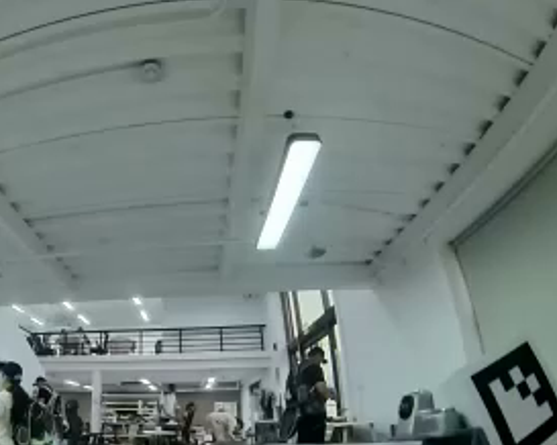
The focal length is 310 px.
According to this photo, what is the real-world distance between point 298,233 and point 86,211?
209.3cm

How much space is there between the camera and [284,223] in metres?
2.48

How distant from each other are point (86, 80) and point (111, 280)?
2503 mm

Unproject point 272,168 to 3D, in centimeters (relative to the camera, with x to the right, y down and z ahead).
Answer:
(-3.9, -40.4, 248.4)

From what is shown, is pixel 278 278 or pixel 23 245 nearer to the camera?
pixel 23 245

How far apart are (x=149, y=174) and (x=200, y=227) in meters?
0.86

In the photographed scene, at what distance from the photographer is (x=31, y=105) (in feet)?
4.72

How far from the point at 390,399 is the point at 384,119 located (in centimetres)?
307.8

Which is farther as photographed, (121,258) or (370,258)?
(370,258)

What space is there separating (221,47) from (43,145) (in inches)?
49.36

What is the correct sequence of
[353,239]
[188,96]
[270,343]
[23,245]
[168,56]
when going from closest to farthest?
[168,56]
[188,96]
[23,245]
[353,239]
[270,343]

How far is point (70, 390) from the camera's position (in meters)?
3.49

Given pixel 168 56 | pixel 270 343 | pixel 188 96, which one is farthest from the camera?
pixel 270 343

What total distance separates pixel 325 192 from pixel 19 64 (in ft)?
7.84

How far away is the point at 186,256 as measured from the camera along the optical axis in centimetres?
329.7

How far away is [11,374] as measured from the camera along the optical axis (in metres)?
1.54

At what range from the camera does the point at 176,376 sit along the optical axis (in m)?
4.39

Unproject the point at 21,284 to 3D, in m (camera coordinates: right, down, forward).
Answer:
(-3.093, 0.591, 2.841)

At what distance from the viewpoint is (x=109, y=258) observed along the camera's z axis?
2.97m

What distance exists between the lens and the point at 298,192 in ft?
7.17

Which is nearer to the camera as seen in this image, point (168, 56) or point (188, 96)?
point (168, 56)

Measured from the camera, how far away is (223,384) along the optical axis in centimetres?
484.3

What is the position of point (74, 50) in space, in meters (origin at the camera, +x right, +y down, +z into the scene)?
(-0.906, -0.963, 1.336)
